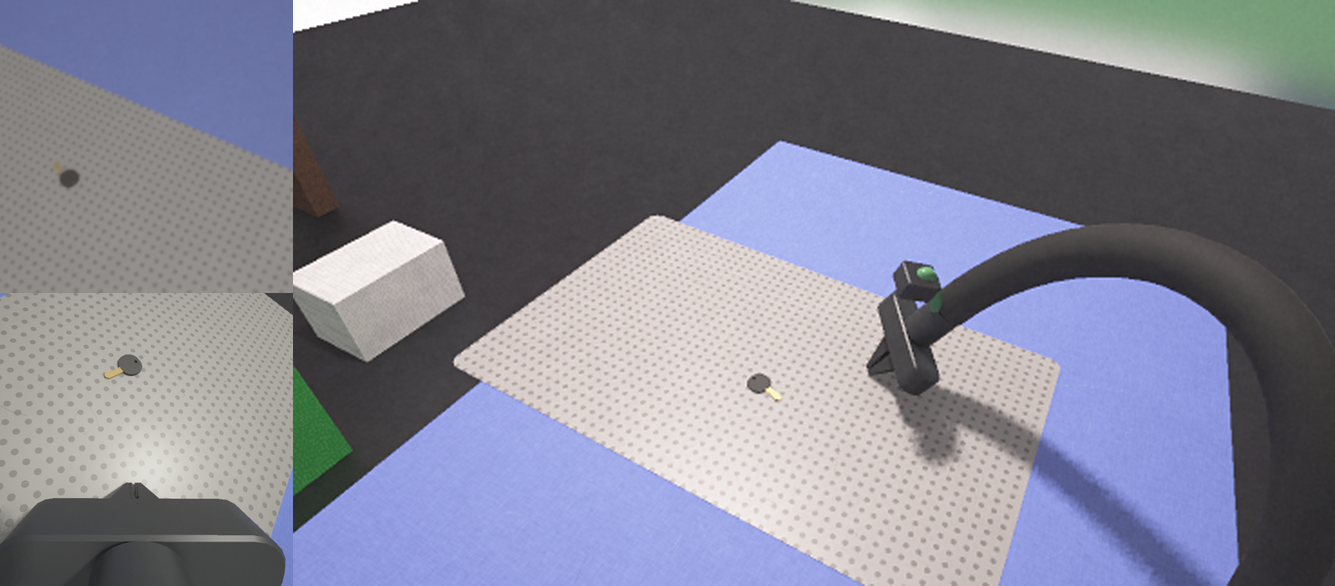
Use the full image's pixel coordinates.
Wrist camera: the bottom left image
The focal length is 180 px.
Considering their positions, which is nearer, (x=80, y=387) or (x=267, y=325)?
(x=80, y=387)

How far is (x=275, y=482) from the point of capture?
0.703ft

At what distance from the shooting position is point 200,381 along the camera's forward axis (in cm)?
23.0

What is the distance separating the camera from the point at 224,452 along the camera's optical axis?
206mm

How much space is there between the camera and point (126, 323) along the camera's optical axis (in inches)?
8.81

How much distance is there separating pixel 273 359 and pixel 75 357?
29.4 centimetres

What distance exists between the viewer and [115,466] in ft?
0.528

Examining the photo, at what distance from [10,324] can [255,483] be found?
1.030 feet

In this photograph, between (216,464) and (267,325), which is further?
(267,325)

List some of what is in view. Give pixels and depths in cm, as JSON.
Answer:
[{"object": "key", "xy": [126, 367], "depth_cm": 19.7}]

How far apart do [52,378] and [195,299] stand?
0.849ft

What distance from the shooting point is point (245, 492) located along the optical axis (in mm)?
197

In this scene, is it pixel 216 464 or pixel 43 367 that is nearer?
pixel 43 367

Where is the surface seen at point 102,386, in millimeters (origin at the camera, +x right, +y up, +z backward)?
(-47, 56, -184)

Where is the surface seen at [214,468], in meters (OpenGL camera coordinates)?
(0.071, -0.031, -0.195)

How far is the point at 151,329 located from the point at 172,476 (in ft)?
0.627

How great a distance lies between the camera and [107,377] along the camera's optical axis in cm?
18.6

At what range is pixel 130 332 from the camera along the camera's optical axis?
221 millimetres
